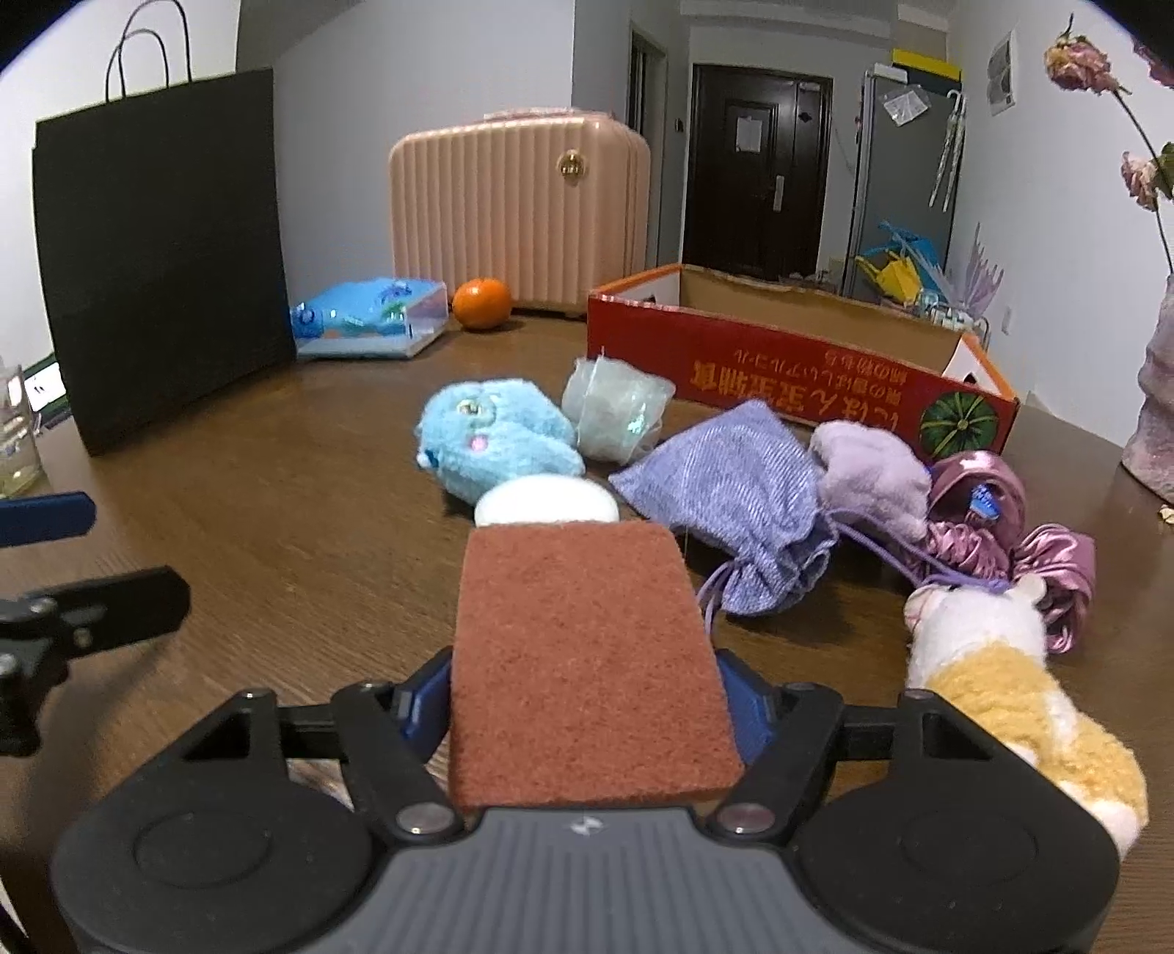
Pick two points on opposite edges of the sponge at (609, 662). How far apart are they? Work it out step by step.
True size ≈ 6.3 cm
Edge pixels: (452, 669), (715, 658)
Size in the image = √((715 - 452)² + (669 - 658)²) = 263 px
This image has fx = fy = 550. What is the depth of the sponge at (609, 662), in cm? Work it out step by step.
Distance from the camera = focal length · true size / size in the image = 550 · 6.3 / 263 = 13.2 cm
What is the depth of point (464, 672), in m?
0.121
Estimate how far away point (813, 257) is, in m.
3.934
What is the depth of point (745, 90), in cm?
328.4
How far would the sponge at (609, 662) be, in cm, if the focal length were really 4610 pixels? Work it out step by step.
Distance from the camera = focal length · true size / size in the image = 4610 · 6.3 / 263 = 110.4 cm
